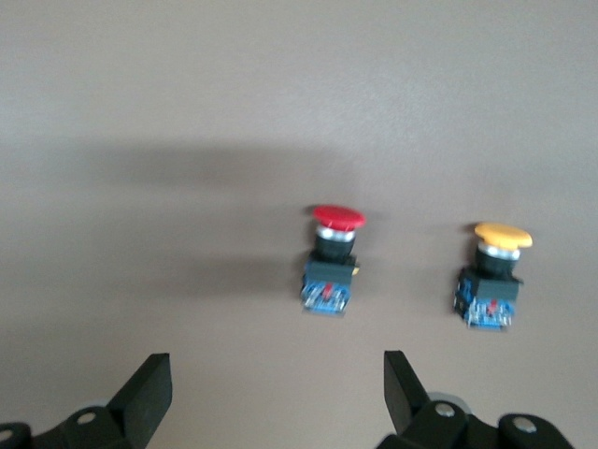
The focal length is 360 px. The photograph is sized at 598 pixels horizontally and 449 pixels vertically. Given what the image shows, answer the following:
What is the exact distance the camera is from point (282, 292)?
295 millimetres

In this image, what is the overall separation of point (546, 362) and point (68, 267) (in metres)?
0.41

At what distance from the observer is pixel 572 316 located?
1.001ft

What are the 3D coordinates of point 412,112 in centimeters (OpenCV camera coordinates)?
(8.2, -8.3, 26.4)

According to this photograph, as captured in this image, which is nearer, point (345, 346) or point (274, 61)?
point (274, 61)

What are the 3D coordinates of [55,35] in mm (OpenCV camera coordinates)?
(-169, -132, 247)

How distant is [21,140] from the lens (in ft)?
0.86

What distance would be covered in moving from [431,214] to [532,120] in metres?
0.10

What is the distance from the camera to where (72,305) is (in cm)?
29.4

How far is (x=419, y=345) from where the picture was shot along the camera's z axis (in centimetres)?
30.9

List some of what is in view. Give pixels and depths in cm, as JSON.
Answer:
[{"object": "yellow-capped button", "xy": [494, 276], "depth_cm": 27.0}]

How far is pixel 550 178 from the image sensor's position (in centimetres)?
27.7

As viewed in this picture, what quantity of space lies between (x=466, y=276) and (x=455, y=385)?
0.11 metres

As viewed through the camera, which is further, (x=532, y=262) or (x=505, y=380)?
(x=505, y=380)

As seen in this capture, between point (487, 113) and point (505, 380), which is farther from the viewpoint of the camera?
point (505, 380)

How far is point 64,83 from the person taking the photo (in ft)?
0.83

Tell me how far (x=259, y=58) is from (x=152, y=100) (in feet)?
0.27

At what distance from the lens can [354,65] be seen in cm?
25.6
